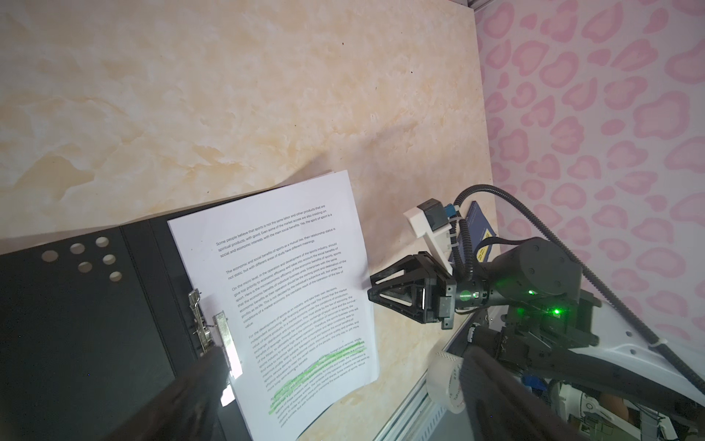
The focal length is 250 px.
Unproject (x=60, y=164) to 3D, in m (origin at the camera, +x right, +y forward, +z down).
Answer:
(-0.226, 0.196, -0.042)

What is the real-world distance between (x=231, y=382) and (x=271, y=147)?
0.259 metres

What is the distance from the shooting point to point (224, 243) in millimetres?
272

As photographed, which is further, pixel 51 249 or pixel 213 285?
pixel 213 285

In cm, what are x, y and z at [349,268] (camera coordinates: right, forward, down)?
(0.8, 38.0, 6.9)

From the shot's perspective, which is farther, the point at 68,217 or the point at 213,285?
the point at 213,285

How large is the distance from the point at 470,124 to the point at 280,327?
63.3 cm

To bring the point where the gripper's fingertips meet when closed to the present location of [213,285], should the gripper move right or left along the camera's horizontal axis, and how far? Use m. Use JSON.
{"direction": "left", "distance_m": 0.139}

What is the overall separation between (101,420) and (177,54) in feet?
1.048

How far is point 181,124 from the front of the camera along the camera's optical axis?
0.810 ft

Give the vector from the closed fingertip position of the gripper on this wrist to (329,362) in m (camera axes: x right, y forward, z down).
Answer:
(-0.021, 0.267, 0.143)

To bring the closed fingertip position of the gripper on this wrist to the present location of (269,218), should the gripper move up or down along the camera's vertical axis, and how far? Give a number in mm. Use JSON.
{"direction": "up", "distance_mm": 53}

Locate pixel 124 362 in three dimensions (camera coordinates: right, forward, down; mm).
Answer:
(-196, 221, 119)

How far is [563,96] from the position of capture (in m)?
0.613

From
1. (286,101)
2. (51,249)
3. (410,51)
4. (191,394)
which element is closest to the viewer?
(191,394)

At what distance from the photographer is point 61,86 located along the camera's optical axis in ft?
0.643

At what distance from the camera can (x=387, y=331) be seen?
44.3 centimetres

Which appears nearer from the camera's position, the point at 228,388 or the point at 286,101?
the point at 228,388

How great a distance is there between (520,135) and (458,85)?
0.857 feet

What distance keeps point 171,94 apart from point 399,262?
326mm

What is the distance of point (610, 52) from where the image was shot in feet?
1.770

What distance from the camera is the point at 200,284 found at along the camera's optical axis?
10.15 inches

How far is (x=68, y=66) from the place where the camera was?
0.651 feet

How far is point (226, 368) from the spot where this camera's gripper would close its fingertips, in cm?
4.5

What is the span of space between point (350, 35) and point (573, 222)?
2.420 feet

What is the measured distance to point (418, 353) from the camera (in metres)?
0.502

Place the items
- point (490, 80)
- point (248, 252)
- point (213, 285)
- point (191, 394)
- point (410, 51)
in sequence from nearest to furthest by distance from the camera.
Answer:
point (191, 394)
point (213, 285)
point (248, 252)
point (410, 51)
point (490, 80)
